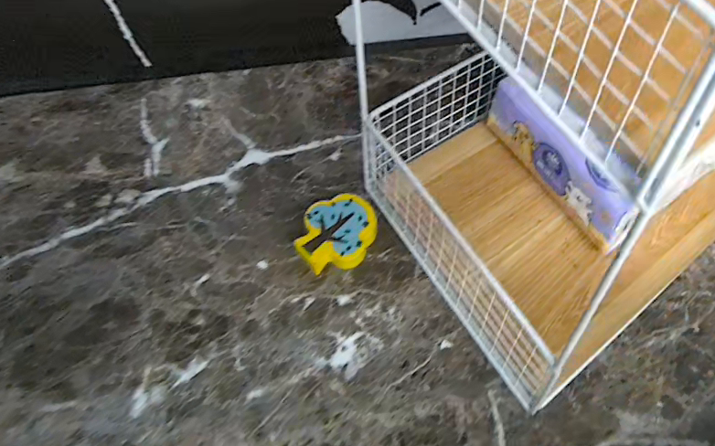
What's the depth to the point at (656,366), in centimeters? Its depth is about 40.7cm.
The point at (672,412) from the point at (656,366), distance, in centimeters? That's roughly 3.0cm.
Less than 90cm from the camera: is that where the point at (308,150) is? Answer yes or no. Yes
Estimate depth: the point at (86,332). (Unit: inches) The point at (86,332) sits about 17.9in away.
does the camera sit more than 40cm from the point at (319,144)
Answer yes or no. Yes
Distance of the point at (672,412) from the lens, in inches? Looks like 15.4in.
